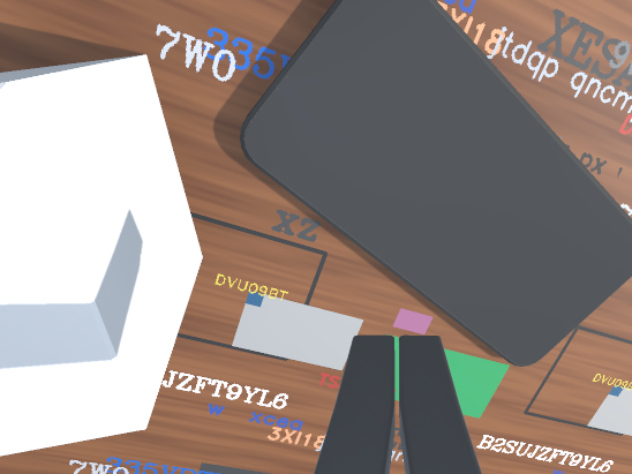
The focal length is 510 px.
my fingertips and the phone, less than 20 cm apart? yes
From the wrist camera view, how far is the box at (84,251) from the fingertips? (in centimetres) A rough figure will do. Roughly 6 cm.
The point at (617,19) within 30 cm of the fingers' ends? yes
